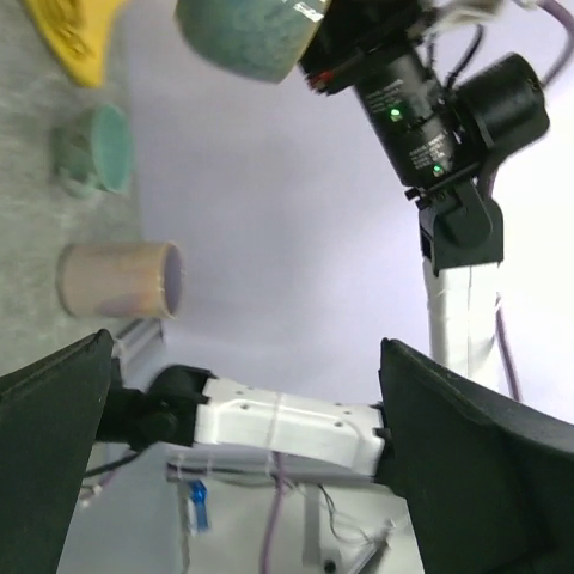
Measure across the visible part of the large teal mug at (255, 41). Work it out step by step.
Physical size ≈ 8.3 cm
Opposite edges: (185, 41), (310, 41)
Size in pixels = 310 - 185 = 125 px
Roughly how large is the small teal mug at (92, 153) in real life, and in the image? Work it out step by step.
Physical size ≈ 8.1 cm
Opposite edges: (89, 109), (96, 190)
Size in pixels = sqrt((96 - 89)^2 + (190 - 109)^2) = 81 px
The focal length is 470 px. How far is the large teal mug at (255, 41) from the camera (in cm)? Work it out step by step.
Distance from the camera = focal length * physical size / size in pixels = 470 * 8.3 / 125 = 31.2 cm
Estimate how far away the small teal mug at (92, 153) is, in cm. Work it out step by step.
Distance from the camera = focal length * physical size / size in pixels = 470 * 8.1 / 81 = 47.0 cm
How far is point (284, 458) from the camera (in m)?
0.801
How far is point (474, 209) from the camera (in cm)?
39.0
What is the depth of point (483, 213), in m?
0.390
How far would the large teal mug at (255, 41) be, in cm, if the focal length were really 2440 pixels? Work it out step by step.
Distance from the camera = focal length * physical size / size in pixels = 2440 * 8.3 / 125 = 162.0 cm
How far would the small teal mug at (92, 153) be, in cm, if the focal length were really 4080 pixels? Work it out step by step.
Distance from the camera = focal length * physical size / size in pixels = 4080 * 8.1 / 81 = 408.0 cm
